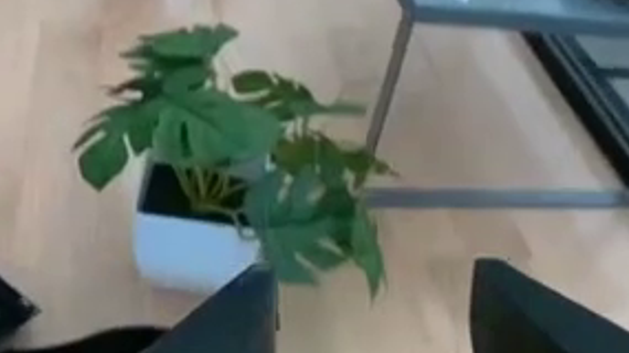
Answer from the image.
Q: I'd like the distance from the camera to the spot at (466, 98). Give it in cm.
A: 60.0 centimetres
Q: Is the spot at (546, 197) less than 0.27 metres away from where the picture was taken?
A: No
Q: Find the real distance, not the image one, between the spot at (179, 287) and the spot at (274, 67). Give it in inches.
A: 9.4 inches
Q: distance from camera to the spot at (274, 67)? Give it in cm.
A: 57.6 centimetres
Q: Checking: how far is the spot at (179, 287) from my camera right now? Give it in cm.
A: 39.7 centimetres
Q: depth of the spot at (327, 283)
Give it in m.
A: 0.429 metres
